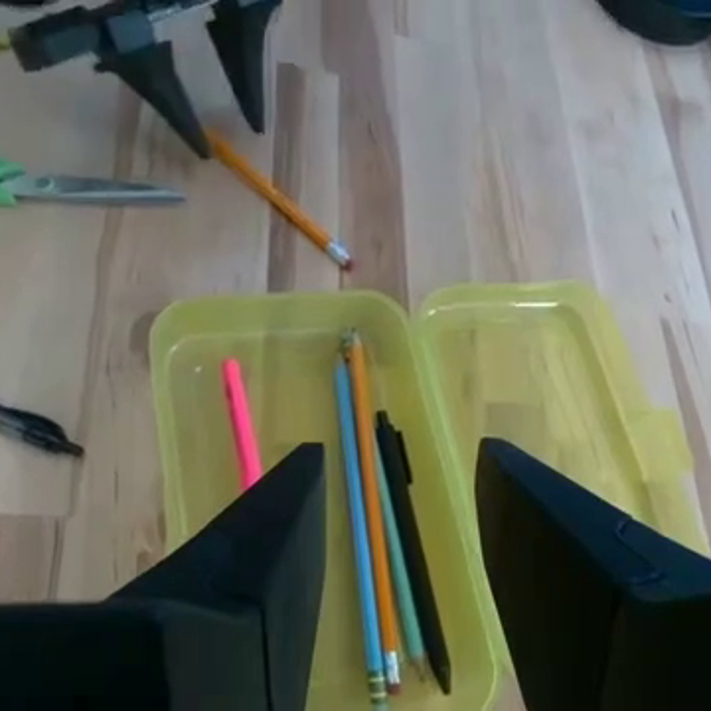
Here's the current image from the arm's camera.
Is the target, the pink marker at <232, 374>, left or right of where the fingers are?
left

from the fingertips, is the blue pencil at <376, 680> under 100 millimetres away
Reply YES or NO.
NO

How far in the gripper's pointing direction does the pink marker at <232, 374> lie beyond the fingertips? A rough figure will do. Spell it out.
two hundred twenty-one millimetres

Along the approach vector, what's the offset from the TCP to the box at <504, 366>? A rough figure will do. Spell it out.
two hundred sixty-seven millimetres

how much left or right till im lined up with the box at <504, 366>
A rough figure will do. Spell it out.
right by ninety-one millimetres

